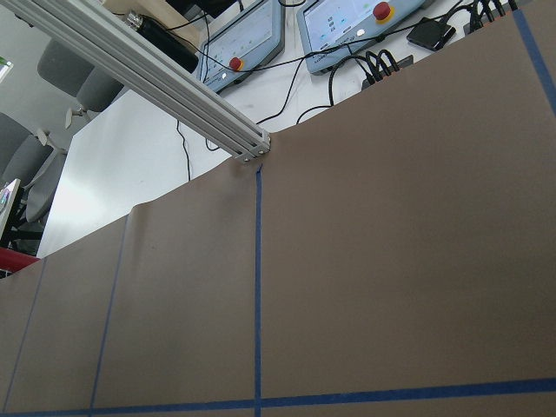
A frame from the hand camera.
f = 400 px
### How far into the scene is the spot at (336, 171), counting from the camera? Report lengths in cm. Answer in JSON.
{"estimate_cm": 55.3}

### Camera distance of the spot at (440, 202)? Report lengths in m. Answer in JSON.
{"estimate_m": 0.440}

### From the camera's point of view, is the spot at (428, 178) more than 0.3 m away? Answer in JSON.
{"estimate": true}

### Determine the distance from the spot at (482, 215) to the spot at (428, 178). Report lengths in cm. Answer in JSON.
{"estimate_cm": 7.6}

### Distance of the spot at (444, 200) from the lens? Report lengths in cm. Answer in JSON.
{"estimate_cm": 43.8}

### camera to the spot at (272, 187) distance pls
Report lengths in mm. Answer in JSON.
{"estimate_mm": 625}

